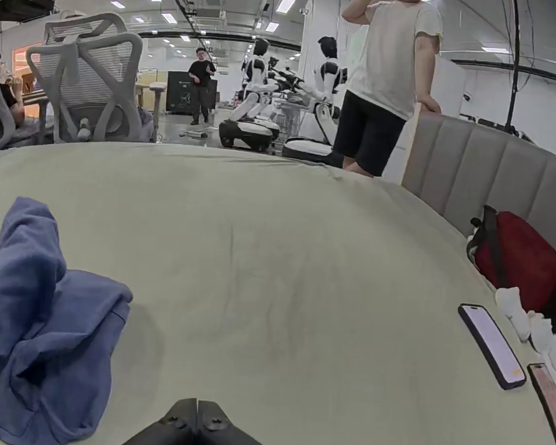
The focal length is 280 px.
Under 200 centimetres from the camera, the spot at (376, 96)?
Yes
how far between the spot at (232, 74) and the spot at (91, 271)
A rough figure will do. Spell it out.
Seven hundred fifty-six centimetres
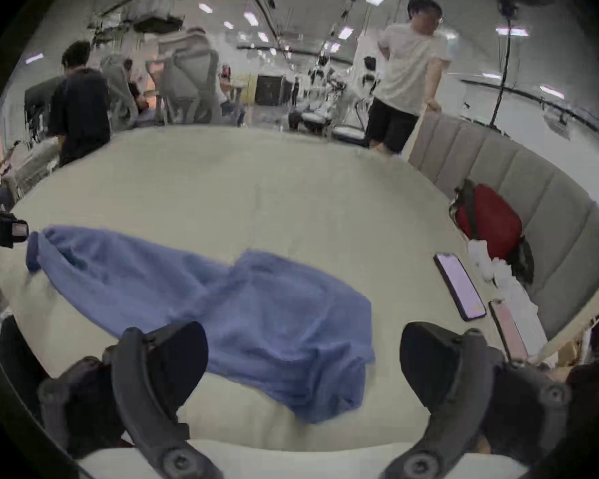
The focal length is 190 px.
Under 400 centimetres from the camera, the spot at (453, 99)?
Yes
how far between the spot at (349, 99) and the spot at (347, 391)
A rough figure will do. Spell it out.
Three hundred eight centimetres
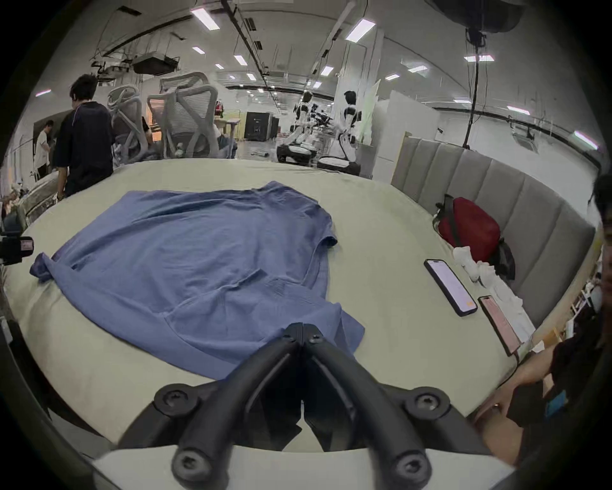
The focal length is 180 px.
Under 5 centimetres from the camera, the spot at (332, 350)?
No
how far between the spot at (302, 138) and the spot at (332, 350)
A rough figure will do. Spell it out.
Four hundred thirteen centimetres
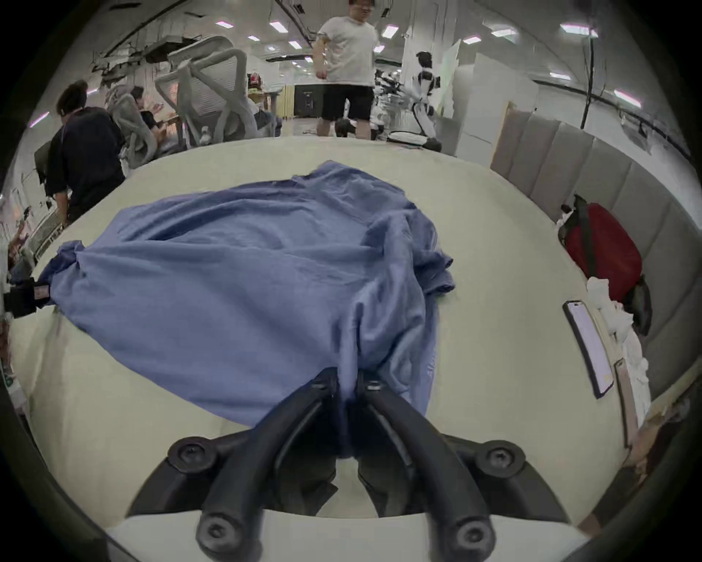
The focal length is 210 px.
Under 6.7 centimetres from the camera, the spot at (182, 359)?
No
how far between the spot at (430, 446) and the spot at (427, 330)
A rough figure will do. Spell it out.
Thirteen centimetres
